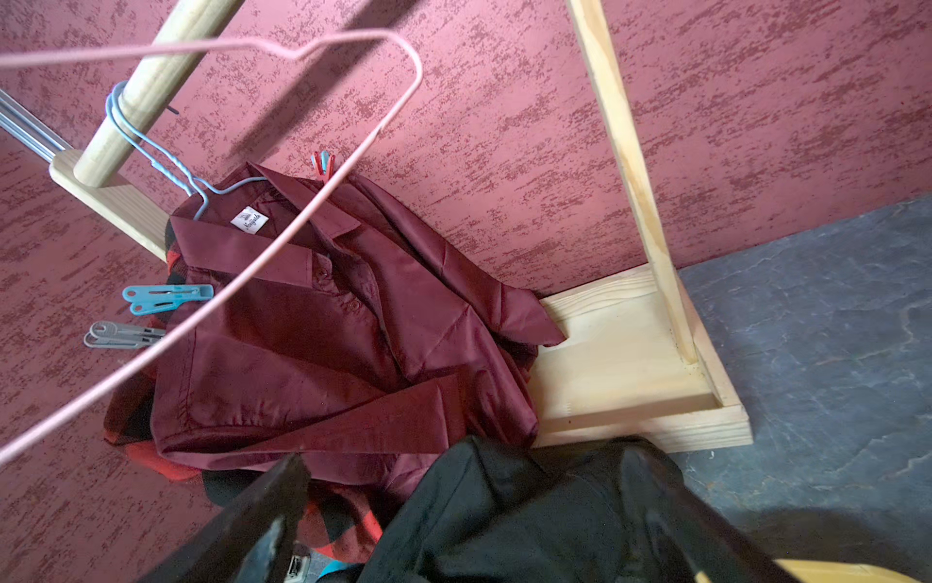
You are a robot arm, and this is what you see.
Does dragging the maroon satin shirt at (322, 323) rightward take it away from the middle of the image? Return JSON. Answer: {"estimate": "no"}
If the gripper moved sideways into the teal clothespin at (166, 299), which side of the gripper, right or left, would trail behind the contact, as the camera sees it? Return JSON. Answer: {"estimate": "right"}
